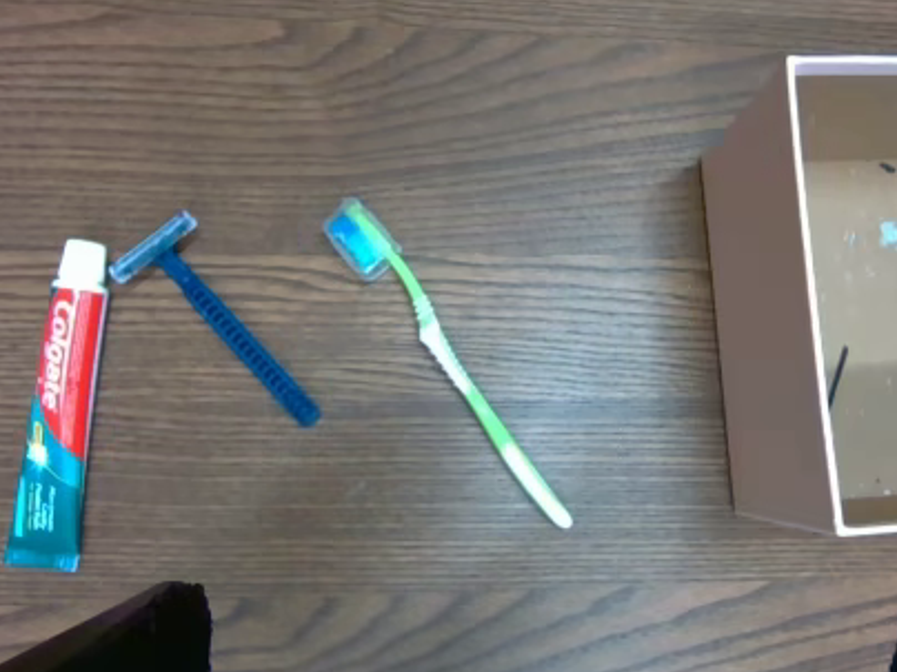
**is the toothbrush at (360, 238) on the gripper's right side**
no

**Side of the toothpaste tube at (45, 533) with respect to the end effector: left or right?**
Left for the toothpaste tube at (45, 533).

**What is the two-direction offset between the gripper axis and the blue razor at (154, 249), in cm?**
To line the gripper up with the blue razor at (154, 249) in its own frame, it should move 17.8 cm to the left and 2.2 cm down.

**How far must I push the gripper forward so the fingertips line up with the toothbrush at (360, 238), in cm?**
26.3 cm along the approach axis.

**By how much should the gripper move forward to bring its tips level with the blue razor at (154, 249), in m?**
That'd be 0.244 m.

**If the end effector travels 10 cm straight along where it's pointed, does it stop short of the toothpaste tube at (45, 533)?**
yes

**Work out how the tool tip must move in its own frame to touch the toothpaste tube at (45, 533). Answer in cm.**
Move 21.8 cm to the left, 12.8 cm down and 17.5 cm forward.

